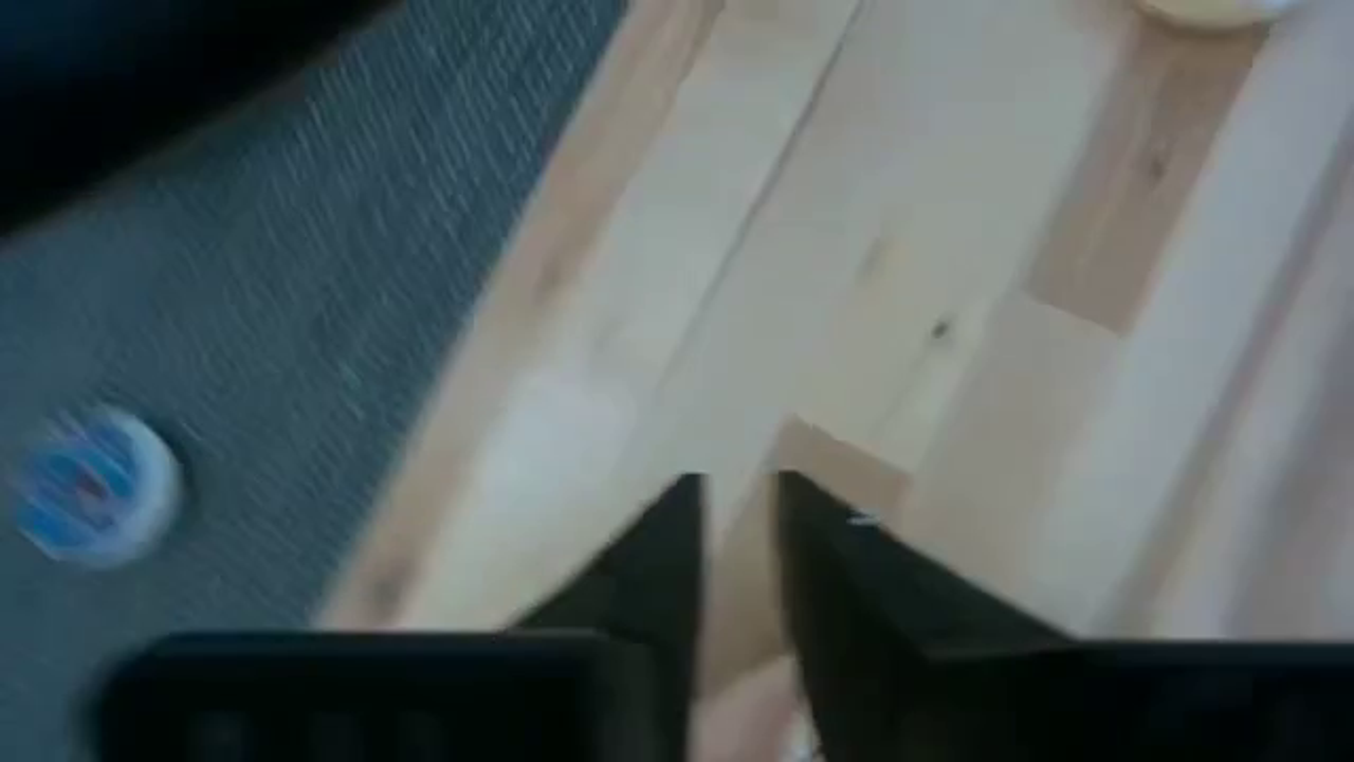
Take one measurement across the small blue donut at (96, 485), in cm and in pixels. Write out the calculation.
Real size ≈ 5.2 cm
Edges: (53, 432), (143, 556)
Apparent size = √((143 - 53)² + (556 - 432)²) = 153 px
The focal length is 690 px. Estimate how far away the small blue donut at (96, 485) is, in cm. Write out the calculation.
Distance = focal length · real size / apparent size = 690 · 5.2 / 153 = 23.5 cm
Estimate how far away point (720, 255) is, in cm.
25.8
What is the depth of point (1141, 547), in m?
0.235
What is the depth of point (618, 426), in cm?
25.3
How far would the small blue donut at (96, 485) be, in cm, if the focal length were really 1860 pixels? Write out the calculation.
Distance = focal length · real size / apparent size = 1860 · 5.2 / 153 = 63.2 cm
